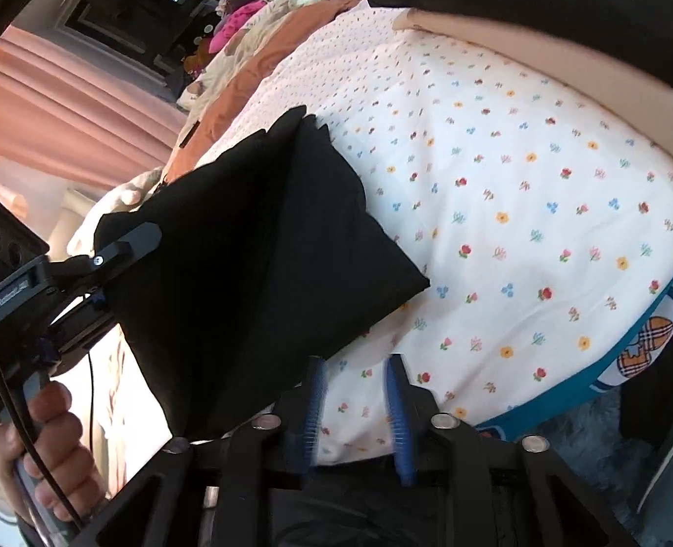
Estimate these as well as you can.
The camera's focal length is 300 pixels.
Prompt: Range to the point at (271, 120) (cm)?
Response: 53.5

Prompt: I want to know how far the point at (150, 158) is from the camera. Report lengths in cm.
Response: 145.2

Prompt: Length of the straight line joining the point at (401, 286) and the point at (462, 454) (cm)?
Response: 11.4

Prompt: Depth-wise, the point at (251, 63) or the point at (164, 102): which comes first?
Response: point at (251, 63)

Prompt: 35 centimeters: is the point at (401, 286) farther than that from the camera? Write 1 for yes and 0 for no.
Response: 0

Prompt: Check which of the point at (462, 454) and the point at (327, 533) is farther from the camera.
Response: point at (327, 533)

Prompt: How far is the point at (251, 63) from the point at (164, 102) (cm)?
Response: 96.7

